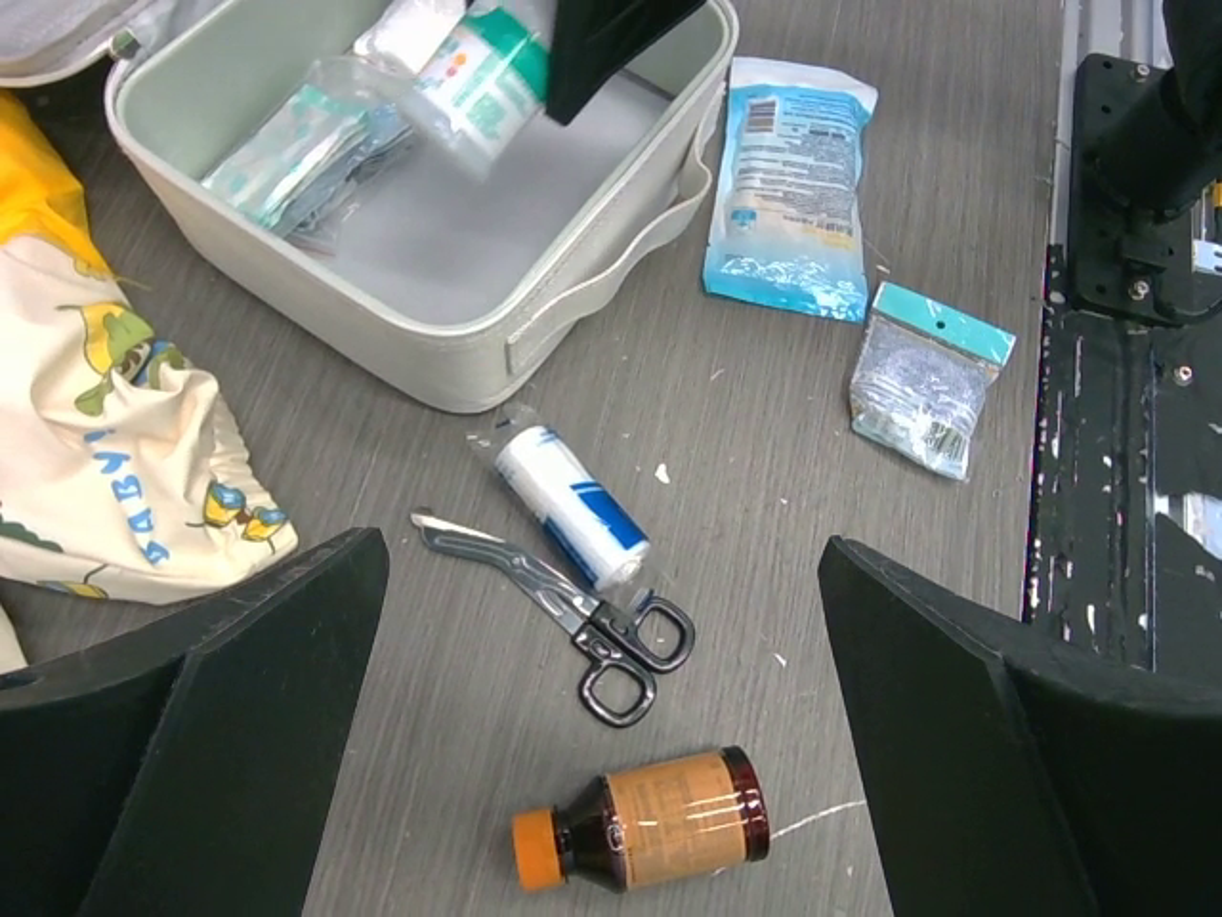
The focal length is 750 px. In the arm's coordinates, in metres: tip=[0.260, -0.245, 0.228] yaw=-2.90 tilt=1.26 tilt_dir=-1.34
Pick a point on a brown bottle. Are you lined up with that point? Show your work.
Brown bottle: pixel (690, 816)
Where the gripper would land, going straight down: (588, 668)
Offset right in the image ≈ 0.040 m
Offset up in the image ≈ -0.059 m
Image right, in the arm's axes = (cos(yaw), sin(yaw)) = (cos(-2.90), sin(-2.90)) = (-0.971, -0.239)
Image up, in the arm's axes = (-sin(yaw), cos(yaw)) = (0.239, -0.971)
Move = offset right × image right + offset up × image up = 0.040 × (-0.971, -0.239) + (-0.059) × (0.239, -0.971) = (-0.053, 0.048) m
Target = tip + move = (0.260, -0.245) + (-0.053, 0.048) = (0.207, -0.197) m
Distance to move = √((-0.053)² + 0.048²) = 0.072 m
Lined up (within 0.02 m)? 0.072 ≥ 0.02, so no
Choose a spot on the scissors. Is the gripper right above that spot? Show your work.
Scissors: pixel (596, 625)
Where the gripper would land, going straight down: (588, 668)
Offset right in the image ≈ 0.004 m
Offset up in the image ≈ 0.020 m
Image right, in the arm's axes = (cos(yaw), sin(yaw)) = (cos(-2.90), sin(-2.90)) = (-0.971, -0.239)
Image up, in the arm's axes = (-sin(yaw), cos(yaw)) = (0.239, -0.971)
Move = offset right × image right + offset up × image up = 0.004 × (-0.971, -0.239) + 0.020 × (0.239, -0.971) = (0.001, -0.020) m
Target = tip + move = (0.260, -0.245) + (0.001, -0.020) = (0.261, -0.265) m
Distance to move = √(0.001² + (-0.020)²) = 0.02002 m
Lined up (within 0.02 m)? 0.02002 ≥ 0.02, so no
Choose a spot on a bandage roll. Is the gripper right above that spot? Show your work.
Bandage roll: pixel (575, 507)
Where the gripper would land, going straight down: (588, 668)
Offset right in the image ≈ -0.007 m
Offset up in the image ≈ 0.068 m
Image right, in the arm's axes = (cos(yaw), sin(yaw)) = (cos(-2.90), sin(-2.90)) = (-0.971, -0.239)
Image up, in the arm's axes = (-sin(yaw), cos(yaw)) = (0.239, -0.971)
Move = offset right × image right + offset up × image up = -0.007 × (-0.971, -0.239) + 0.068 × (0.239, -0.971) = (0.023, -0.064) m
Target = tip + move = (0.260, -0.245) + (0.023, -0.064) = (0.283, -0.309) m
Distance to move = √(0.023² + (-0.064)²) = 0.068 m
Lined up (within 0.02 m)? 0.068 ≥ 0.02, so no
